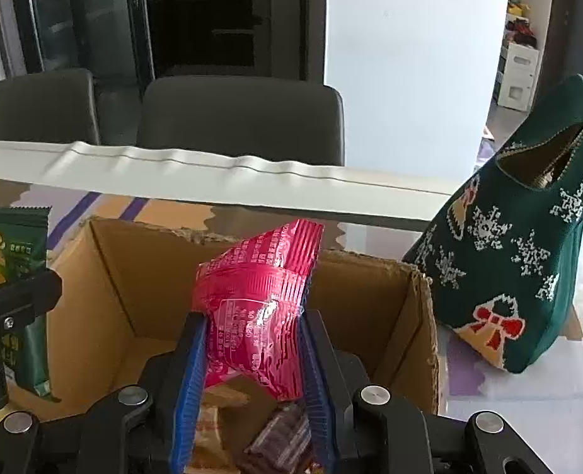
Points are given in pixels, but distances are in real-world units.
The spot at pixel <237, 423> and the spot at pixel <115, 45> sit about 1658mm from each other.
Seen from the camera, of the spot at pixel <222, 184> and the spot at pixel <398, 58> the further one is the spot at pixel <398, 58>.
The spot at pixel <144, 352> lies at roughly 326mm from the camera.
The scene depth at the spot at pixel <430, 91> is 1209mm.
Of the spot at pixel <237, 423> and the spot at pixel <115, 45>, nearest the camera position is the spot at pixel <237, 423>.
The picture puts the spot at pixel <221, 153> at a depth of 651mm.
